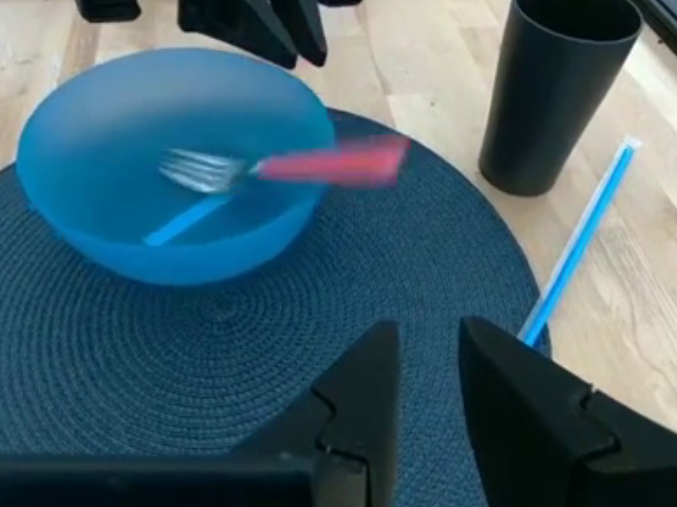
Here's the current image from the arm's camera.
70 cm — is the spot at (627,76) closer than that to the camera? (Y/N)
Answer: Y
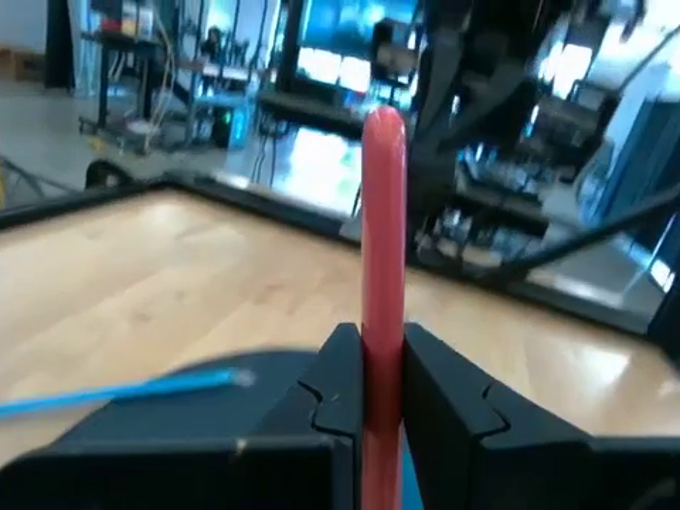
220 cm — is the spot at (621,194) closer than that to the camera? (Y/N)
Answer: N
